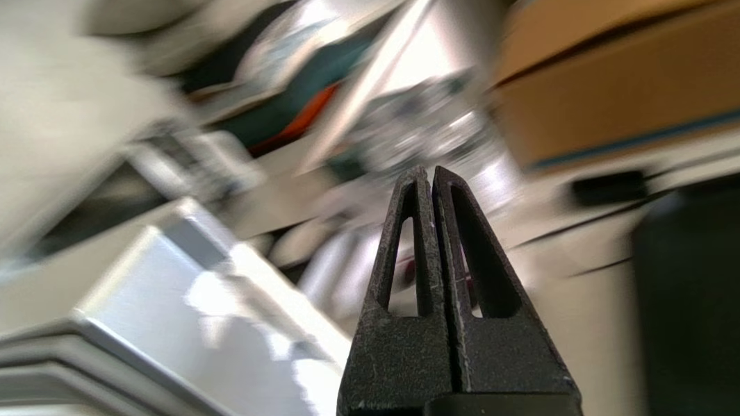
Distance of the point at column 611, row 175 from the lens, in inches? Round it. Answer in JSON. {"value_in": 20}
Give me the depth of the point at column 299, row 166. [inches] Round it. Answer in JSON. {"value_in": 44}
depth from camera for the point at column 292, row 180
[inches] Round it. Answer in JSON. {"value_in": 42}
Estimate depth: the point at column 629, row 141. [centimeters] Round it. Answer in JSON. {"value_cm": 52}
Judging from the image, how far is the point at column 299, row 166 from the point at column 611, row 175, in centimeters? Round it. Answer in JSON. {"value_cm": 77}
